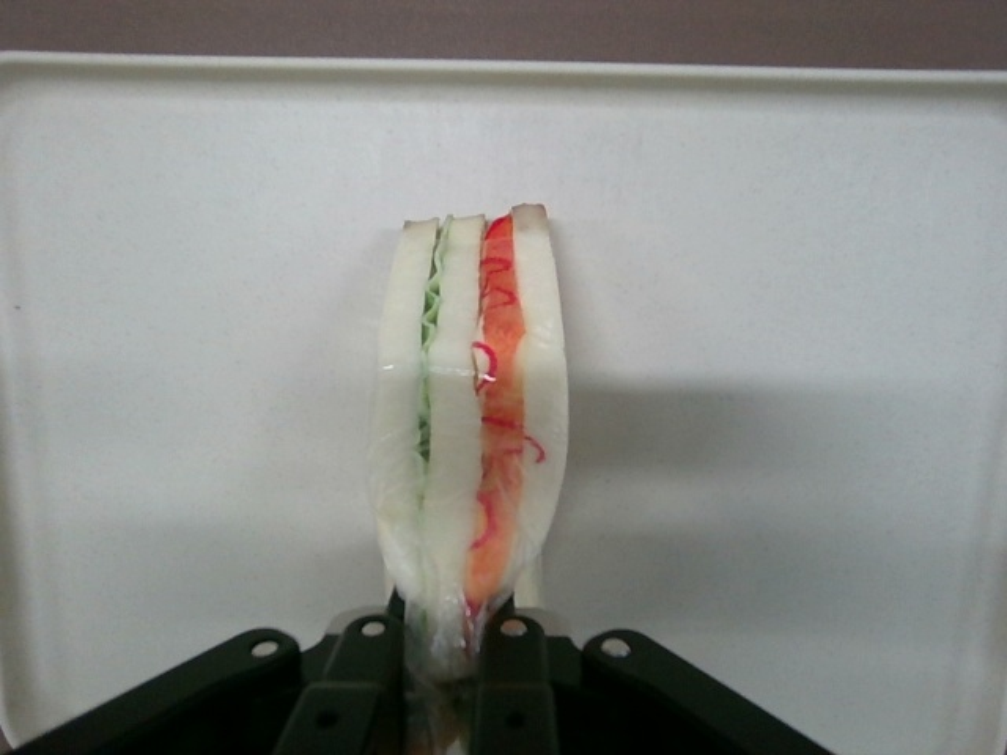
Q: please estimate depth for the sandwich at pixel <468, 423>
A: 13.9 cm
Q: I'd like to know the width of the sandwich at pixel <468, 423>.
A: 4.5 cm
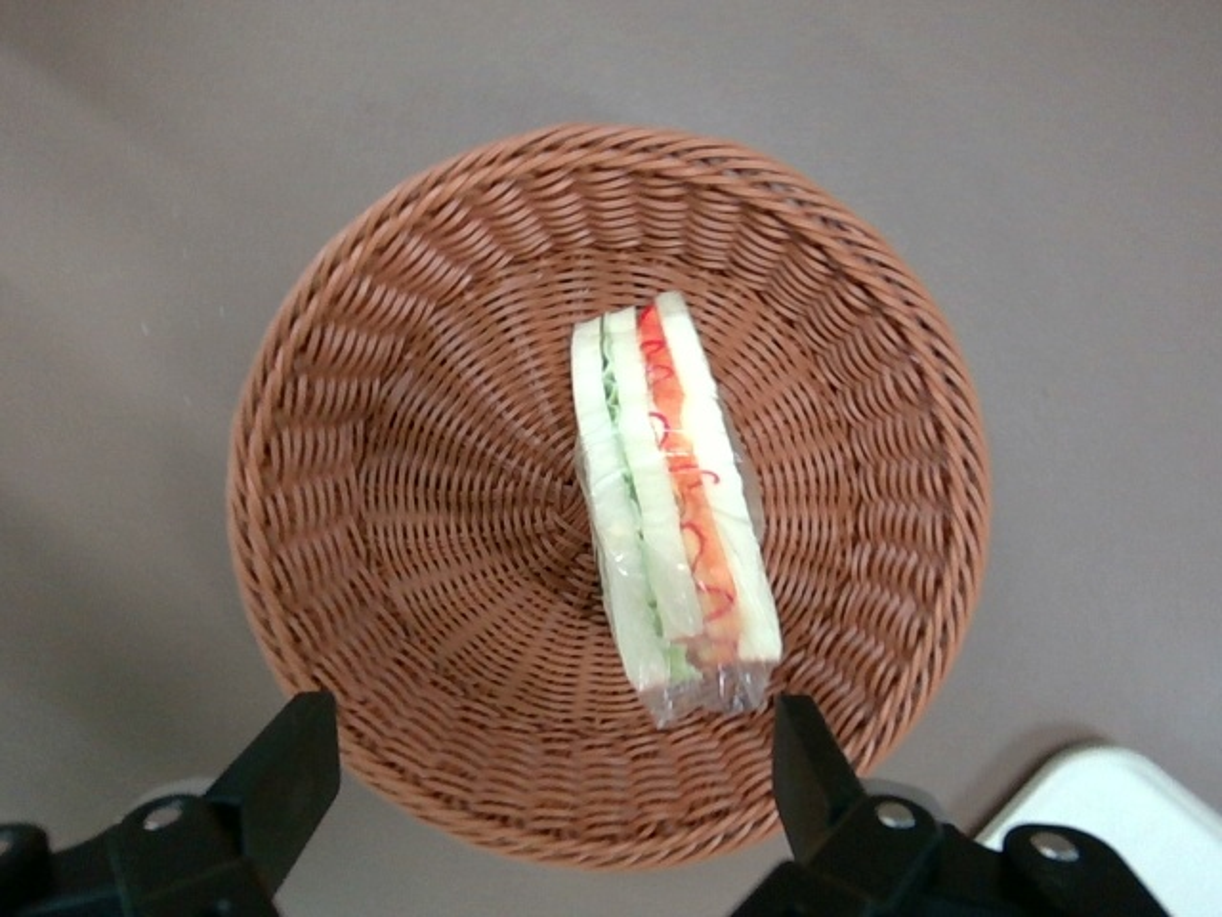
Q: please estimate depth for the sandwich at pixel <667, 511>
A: 23.2 cm
